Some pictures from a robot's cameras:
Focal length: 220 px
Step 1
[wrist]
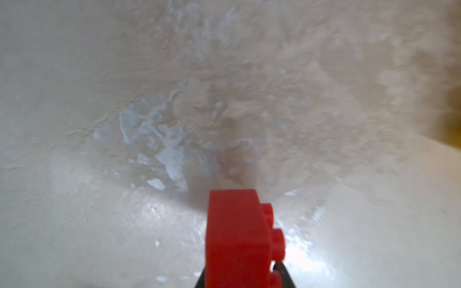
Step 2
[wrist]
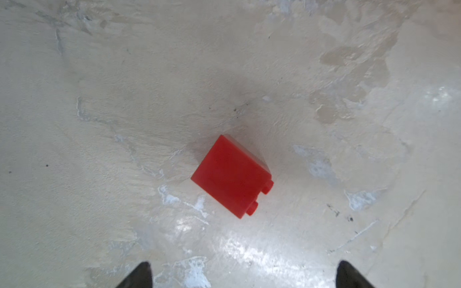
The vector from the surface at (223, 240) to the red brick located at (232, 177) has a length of 6cm.
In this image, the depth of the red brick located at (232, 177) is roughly 13cm.
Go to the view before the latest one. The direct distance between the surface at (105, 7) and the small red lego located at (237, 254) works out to 10cm.
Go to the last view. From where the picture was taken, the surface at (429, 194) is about 15cm away.
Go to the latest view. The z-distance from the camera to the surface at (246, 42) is 16cm.
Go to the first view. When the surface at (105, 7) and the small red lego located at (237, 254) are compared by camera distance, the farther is the surface at (105, 7).
